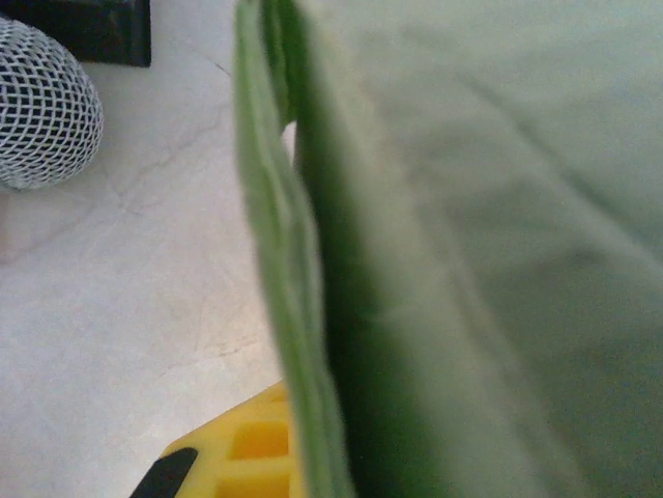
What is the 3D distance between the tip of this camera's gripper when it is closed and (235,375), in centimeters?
8.5

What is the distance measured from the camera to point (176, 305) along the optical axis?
0.161 metres

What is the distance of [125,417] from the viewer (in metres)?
0.156

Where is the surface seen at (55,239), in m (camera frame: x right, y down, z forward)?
(-0.100, -0.004, 0.150)

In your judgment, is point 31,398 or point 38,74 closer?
point 38,74

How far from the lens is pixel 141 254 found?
0.518 feet

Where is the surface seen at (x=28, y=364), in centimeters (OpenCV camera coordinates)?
(-10.9, 4.2, 14.7)

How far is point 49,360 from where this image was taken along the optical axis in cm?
14.9

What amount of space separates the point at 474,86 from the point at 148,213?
5.57 inches

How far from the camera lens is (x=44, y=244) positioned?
0.488 feet

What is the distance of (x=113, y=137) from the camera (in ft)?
0.509

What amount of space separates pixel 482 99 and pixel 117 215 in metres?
0.153

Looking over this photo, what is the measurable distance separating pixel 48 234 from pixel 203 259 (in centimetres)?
5.6

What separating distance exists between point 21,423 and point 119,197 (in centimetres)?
8.9

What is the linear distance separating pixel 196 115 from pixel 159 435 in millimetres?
128

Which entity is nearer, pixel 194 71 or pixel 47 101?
pixel 47 101

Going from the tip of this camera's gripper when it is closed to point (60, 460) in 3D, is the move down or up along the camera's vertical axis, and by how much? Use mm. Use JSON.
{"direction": "down", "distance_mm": 43}

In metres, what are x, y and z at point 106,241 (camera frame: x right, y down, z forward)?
(-0.084, -0.003, 0.154)

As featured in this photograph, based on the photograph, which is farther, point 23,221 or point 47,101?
point 23,221

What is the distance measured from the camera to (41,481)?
14.8 centimetres

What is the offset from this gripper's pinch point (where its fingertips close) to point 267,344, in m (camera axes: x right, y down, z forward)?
(-0.025, 0.004, 0.078)

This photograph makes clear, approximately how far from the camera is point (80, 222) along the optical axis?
15.2 cm

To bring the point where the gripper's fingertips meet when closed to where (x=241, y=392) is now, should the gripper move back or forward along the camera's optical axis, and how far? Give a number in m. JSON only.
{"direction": "forward", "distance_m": 0.075}

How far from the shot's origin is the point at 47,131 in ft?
0.381
